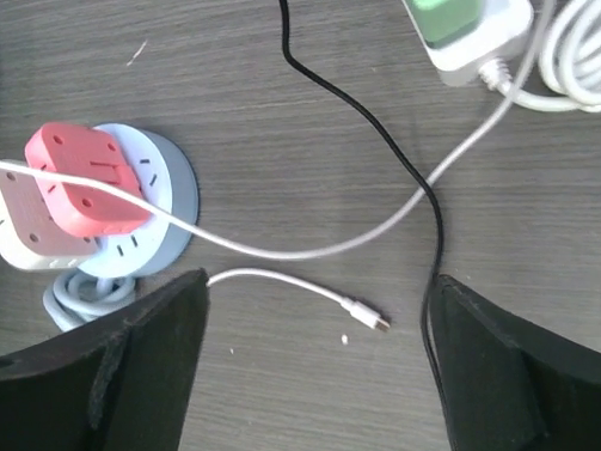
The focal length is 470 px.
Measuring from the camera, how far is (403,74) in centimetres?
25.8

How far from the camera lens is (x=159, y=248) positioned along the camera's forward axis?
293 millimetres

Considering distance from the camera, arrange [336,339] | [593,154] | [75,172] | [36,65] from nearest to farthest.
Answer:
[593,154], [75,172], [336,339], [36,65]

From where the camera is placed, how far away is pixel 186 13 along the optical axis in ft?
1.028

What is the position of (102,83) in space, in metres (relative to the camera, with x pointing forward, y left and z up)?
(0.345, 0.143, 0.103)

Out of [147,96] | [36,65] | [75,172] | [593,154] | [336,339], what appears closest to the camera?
[593,154]

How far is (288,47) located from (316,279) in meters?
0.142

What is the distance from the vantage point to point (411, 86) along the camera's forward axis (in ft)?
0.841

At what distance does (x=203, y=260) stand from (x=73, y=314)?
88 millimetres

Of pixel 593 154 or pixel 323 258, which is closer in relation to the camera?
pixel 593 154

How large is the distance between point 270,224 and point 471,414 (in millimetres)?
207

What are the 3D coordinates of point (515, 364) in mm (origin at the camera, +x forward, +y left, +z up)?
(79, -38, -24)

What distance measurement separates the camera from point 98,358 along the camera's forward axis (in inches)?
3.19

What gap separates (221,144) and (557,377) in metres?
0.268

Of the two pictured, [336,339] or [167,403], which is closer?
[167,403]

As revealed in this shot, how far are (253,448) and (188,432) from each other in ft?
0.173

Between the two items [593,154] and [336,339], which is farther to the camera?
[336,339]

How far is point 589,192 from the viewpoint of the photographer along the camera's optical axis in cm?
22.4

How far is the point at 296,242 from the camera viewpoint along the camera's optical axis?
28.9 cm

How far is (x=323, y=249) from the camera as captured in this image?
0.282 metres

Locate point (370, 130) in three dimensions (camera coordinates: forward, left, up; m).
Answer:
(0.267, -0.041, 0.054)

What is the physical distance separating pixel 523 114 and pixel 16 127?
14.70 inches

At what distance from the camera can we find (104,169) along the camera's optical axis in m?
0.274
